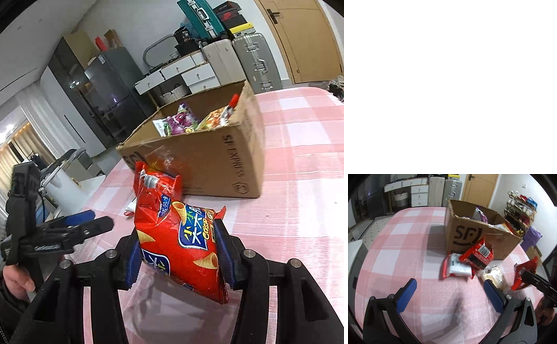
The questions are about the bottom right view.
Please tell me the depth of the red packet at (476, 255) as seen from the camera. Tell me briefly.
15.2 centimetres, roughly.
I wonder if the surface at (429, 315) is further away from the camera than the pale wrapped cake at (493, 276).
Nope
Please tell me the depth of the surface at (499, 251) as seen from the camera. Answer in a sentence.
The surface at (499, 251) sits about 19.3 centimetres away.
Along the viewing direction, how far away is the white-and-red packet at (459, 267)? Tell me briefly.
15.9 centimetres, roughly.
